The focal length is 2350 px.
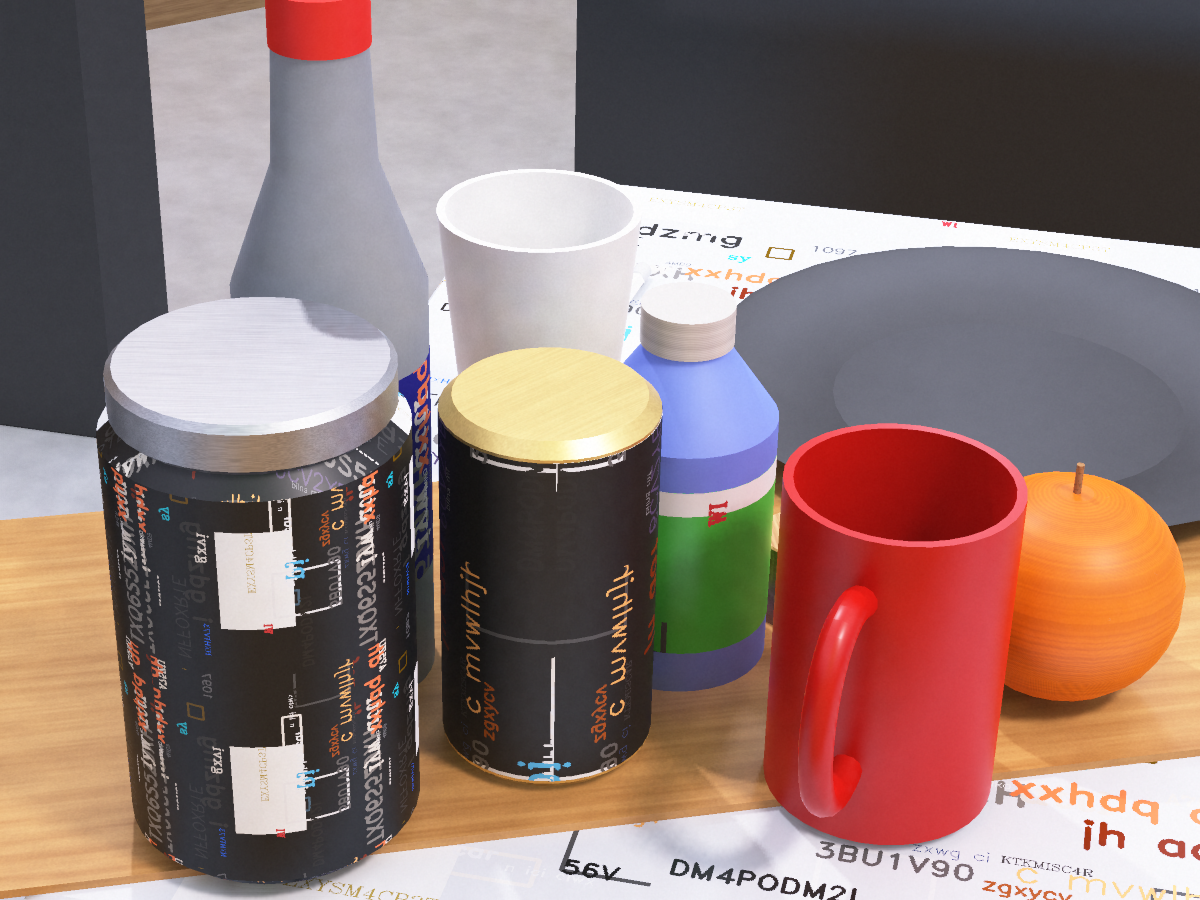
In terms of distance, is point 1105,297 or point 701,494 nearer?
point 701,494

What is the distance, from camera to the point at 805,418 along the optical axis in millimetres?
911

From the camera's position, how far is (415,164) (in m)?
2.97

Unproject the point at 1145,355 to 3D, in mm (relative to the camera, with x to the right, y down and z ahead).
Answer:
(226, -39, 973)

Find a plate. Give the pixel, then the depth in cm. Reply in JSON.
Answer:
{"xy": [992, 360], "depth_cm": 97.0}

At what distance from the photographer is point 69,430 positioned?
2.35 meters

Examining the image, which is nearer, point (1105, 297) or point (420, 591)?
point (420, 591)

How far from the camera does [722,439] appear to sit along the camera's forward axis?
728mm

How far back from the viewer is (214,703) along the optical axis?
644mm

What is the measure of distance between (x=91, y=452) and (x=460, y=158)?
2.726ft

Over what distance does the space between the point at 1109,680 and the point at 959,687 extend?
8.4 centimetres

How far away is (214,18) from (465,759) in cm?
284.3

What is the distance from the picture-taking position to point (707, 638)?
0.76 meters

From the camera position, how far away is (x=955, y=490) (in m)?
0.71

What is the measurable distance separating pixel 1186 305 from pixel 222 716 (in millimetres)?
513

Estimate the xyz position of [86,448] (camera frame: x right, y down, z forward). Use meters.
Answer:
(-0.508, -0.001, 2.328)

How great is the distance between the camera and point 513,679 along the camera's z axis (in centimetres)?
70.1

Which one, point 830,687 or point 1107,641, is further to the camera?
point 1107,641

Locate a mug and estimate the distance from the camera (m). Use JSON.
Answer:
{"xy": [891, 630], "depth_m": 0.665}
